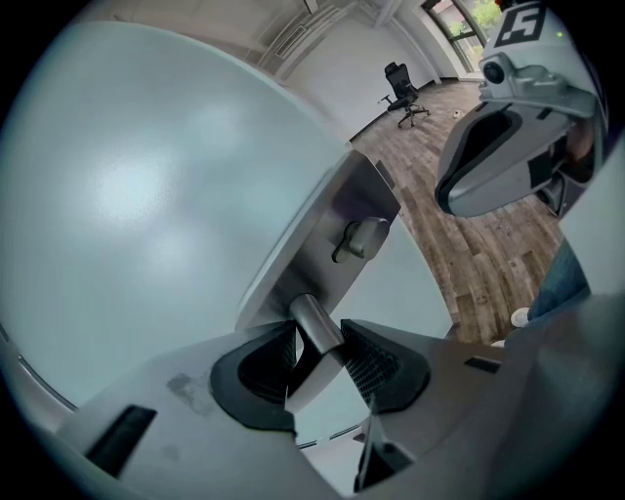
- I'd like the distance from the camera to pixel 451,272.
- 75.6 cm
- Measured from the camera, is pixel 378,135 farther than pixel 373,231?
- yes
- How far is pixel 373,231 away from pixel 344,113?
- 488.1 cm
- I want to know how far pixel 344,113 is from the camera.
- 315.4 cm
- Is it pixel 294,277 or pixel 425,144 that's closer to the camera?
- pixel 294,277
